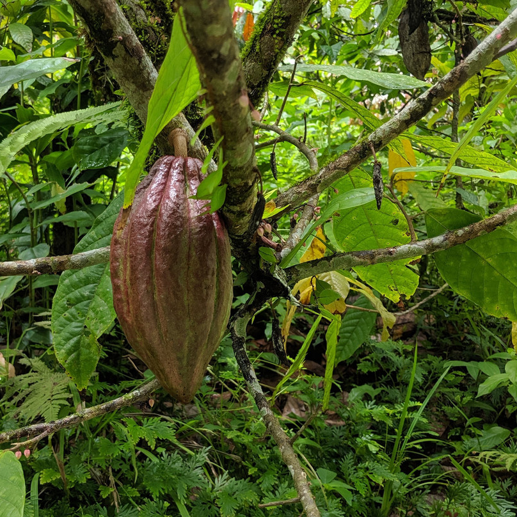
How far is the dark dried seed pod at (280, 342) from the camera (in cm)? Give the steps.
Endpoints: (273, 318), (288, 367)
Real size ≈ 7.7 cm
Apparent size = √((288 - 273)² + (367 - 318)²) = 51 px
Focal length ≈ 440 px
Distance = focal length × real size / apparent size = 440 × 7.7 / 51 = 66.4 cm
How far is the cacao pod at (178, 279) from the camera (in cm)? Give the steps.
Endpoints: (165, 155), (186, 403)
Real size ≈ 27.8 cm
Apparent size = √((186 - 165)² + (403 - 155)²) = 249 px
Distance = focal length × real size / apparent size = 440 × 27.8 / 249 = 49.1 cm
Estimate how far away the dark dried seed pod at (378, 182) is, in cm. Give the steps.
Endpoints: (376, 161), (380, 209)
Real size ≈ 6.0 cm
Apparent size = √((380 - 376)² + (209 - 161)²) = 48 px
Distance = focal length × real size / apparent size = 440 × 6.0 / 48 = 55.0 cm
